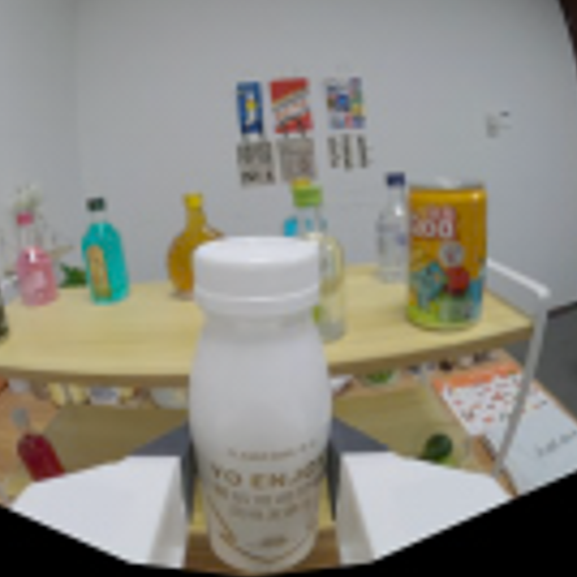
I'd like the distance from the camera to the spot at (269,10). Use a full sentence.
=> The depth of the spot at (269,10) is 1.663 m.
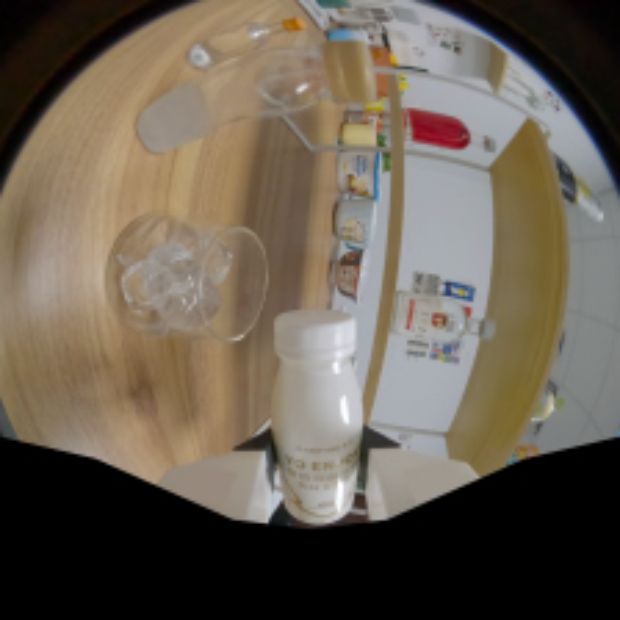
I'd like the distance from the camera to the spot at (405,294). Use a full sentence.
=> The depth of the spot at (405,294) is 0.186 m.
